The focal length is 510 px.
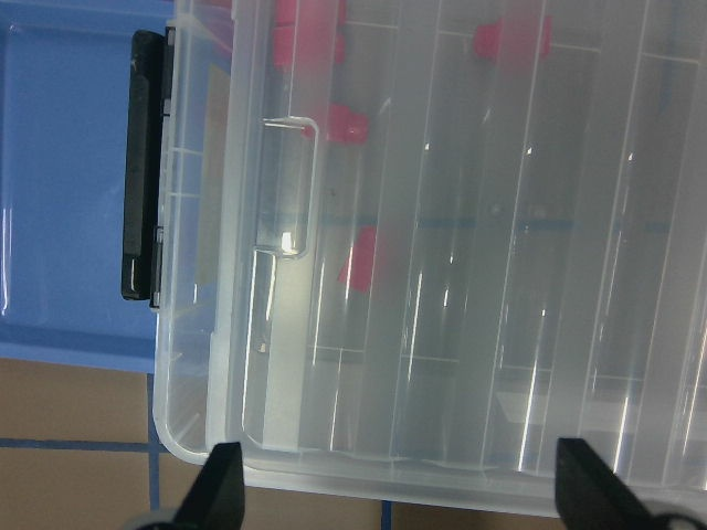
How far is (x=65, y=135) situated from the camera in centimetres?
47.5

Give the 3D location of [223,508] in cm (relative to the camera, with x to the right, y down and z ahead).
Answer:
(-3.3, 6.0, 12.6)

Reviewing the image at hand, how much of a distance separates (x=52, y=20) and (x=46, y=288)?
0.810ft

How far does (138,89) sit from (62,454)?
39.3 cm

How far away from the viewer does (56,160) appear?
0.478m

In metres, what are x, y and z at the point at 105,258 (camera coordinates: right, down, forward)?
(-0.240, -0.008, 0.489)

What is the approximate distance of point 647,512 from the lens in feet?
0.354

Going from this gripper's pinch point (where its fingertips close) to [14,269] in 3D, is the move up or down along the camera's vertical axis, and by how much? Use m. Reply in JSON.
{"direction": "up", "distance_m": 0.055}

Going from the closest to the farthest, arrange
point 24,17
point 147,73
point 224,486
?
point 224,486 → point 147,73 → point 24,17

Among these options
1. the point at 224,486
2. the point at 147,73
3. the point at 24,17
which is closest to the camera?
the point at 224,486

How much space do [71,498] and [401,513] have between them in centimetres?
33.8

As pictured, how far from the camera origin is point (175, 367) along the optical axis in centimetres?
31.1

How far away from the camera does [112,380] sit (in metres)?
0.504

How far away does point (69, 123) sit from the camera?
0.473 meters

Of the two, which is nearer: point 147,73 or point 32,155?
point 147,73

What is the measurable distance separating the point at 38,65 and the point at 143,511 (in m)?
0.445

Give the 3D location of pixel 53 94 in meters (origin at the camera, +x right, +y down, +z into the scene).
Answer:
(-0.279, -0.159, 0.470)

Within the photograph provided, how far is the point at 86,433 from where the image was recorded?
513 millimetres

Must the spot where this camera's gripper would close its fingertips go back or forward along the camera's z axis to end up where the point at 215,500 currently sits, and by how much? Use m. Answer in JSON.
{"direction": "back", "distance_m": 0.041}

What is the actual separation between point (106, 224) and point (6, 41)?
185 mm

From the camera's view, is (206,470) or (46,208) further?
(46,208)

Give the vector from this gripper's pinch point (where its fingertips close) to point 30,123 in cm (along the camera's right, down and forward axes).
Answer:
(-31.5, -19.1, 31.3)

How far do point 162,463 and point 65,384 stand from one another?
124mm

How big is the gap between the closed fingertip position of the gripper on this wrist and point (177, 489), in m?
0.443

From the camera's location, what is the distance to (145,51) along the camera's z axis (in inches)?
12.50

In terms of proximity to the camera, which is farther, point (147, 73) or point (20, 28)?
point (20, 28)

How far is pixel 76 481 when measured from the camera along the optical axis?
0.521 metres
